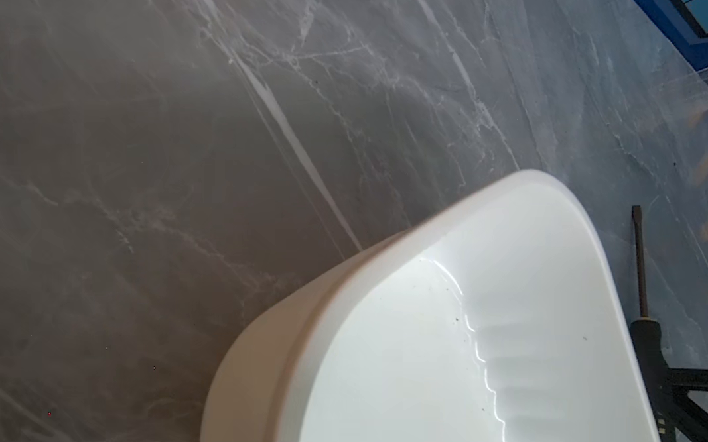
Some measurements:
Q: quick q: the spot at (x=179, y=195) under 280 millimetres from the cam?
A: yes
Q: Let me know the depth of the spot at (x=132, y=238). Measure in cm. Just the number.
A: 13.0
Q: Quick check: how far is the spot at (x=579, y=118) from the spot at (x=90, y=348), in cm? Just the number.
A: 36.0
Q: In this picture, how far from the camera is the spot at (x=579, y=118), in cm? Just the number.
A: 36.0
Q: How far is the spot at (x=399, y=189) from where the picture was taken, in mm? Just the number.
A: 212
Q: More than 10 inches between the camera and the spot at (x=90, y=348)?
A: no
